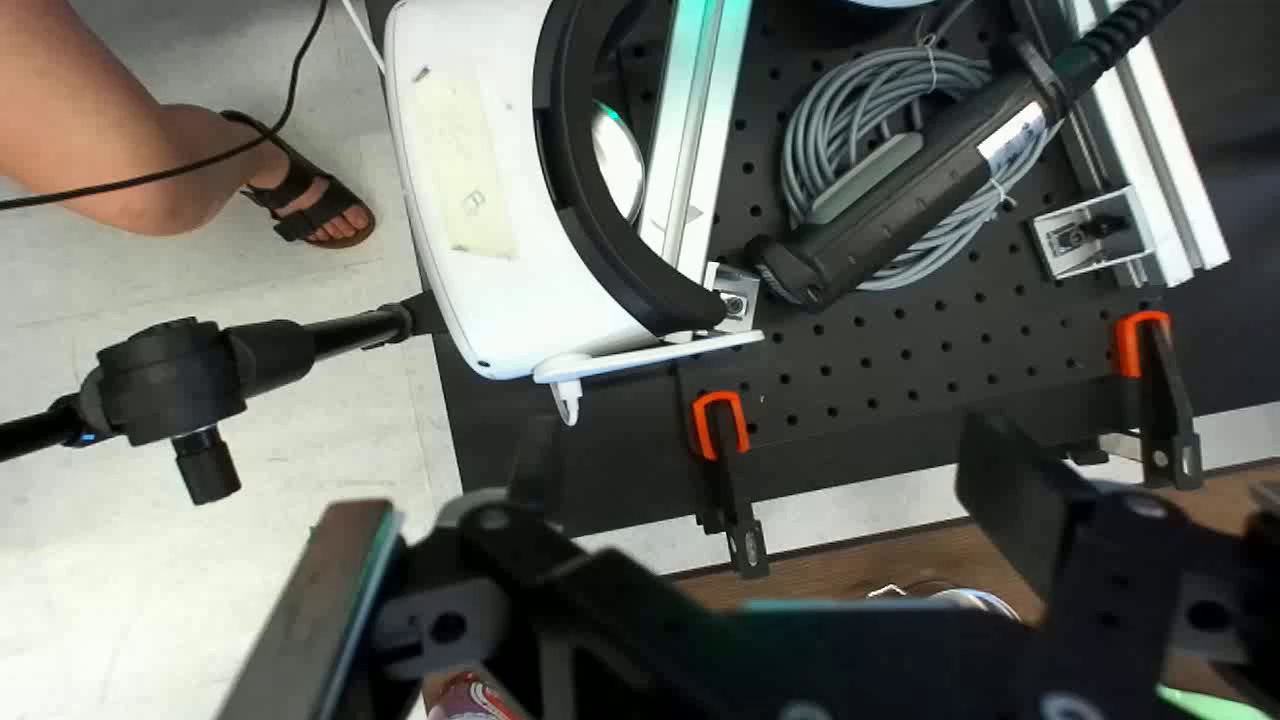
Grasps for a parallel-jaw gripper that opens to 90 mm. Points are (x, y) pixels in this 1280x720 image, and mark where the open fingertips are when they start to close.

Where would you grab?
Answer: [[699, 484], [757, 469]]

